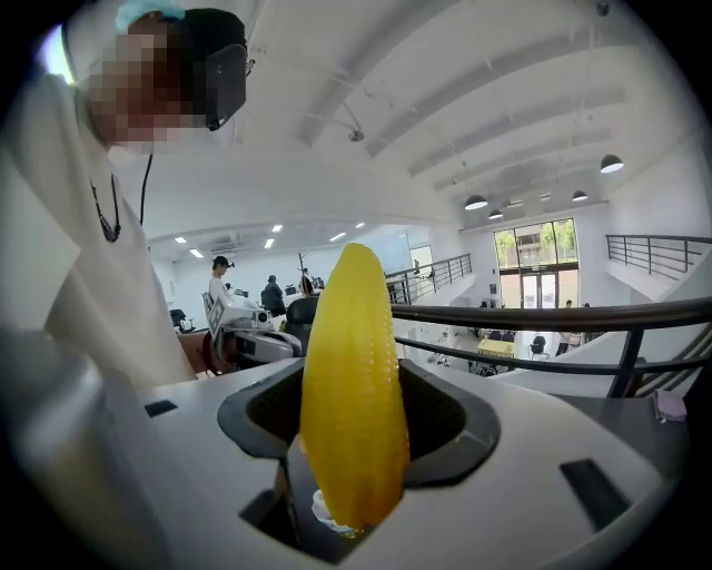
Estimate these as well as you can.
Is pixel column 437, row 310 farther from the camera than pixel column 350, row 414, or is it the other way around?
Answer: pixel column 437, row 310
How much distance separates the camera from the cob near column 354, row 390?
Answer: 8.1 centimetres
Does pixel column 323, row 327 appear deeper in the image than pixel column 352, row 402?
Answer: yes
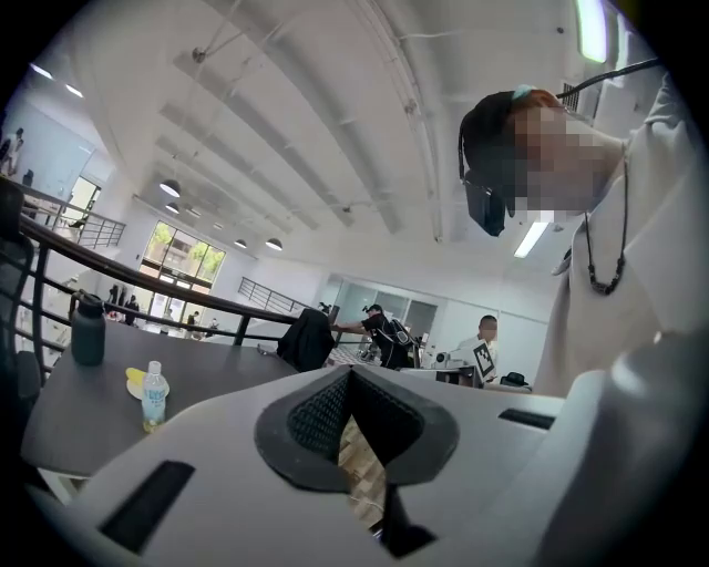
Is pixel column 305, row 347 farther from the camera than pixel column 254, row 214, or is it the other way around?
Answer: pixel column 254, row 214
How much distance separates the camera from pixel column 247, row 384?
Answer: 54.7 centimetres
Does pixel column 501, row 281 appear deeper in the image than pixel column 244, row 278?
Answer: no
